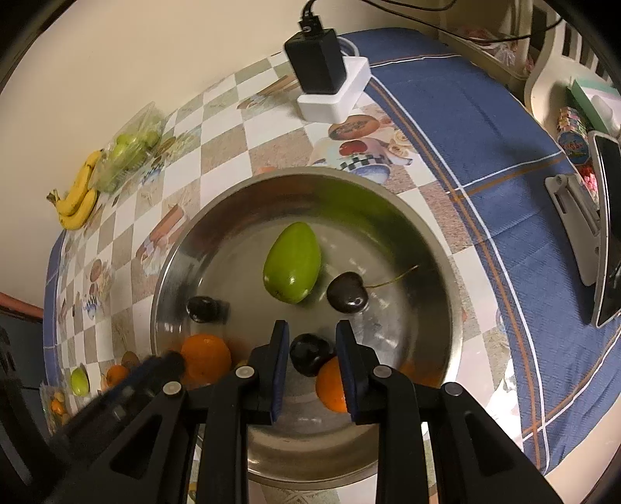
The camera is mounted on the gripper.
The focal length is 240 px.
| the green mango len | 5.2 cm |
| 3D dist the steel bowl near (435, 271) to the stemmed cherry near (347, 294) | 5.6 cm |
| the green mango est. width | 3.6 cm |
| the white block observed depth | 20.1 cm |
